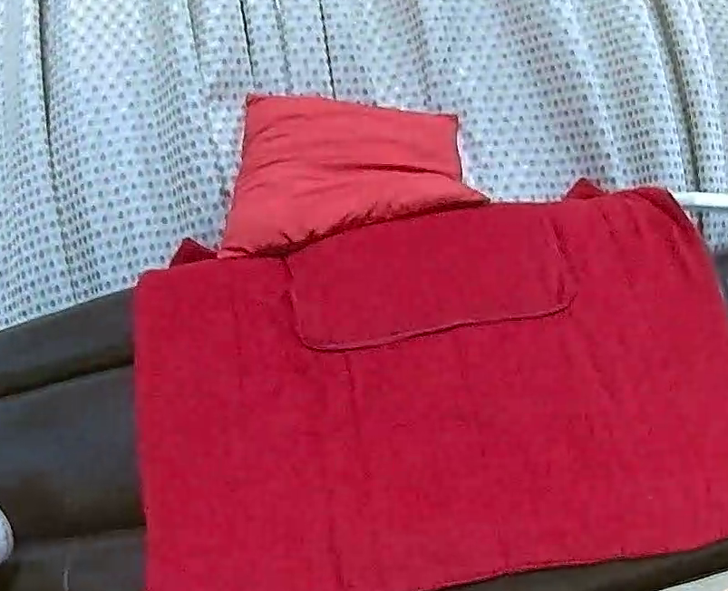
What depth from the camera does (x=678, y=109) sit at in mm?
1073

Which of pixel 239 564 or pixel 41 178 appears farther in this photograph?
pixel 41 178

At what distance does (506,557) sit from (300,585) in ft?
0.82

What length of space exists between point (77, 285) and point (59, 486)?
1.476 feet

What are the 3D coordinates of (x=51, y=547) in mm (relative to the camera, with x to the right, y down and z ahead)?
(-445, 329, 633)

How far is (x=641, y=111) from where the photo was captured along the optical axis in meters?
1.06

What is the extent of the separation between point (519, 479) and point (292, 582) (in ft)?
1.00

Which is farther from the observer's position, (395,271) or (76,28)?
(76,28)

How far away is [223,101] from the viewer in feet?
3.41

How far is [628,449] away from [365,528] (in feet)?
1.17

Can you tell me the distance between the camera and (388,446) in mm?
671

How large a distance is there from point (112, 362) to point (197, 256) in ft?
0.82

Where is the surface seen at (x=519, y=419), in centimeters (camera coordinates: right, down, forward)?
(19.9, 15.1, 67.4)

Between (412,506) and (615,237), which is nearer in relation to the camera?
(412,506)

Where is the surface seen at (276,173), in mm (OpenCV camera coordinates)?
(-148, -216, 947)

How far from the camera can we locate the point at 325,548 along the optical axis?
61.2 centimetres

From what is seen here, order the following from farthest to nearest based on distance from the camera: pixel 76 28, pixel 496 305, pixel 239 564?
1. pixel 76 28
2. pixel 496 305
3. pixel 239 564

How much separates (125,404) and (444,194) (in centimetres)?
57.7

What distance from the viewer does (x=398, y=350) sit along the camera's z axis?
0.73 m

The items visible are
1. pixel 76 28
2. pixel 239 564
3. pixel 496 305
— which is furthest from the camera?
pixel 76 28

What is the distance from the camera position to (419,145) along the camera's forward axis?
3.444 ft

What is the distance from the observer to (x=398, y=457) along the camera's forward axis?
0.66 meters

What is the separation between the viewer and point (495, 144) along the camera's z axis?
112.5cm
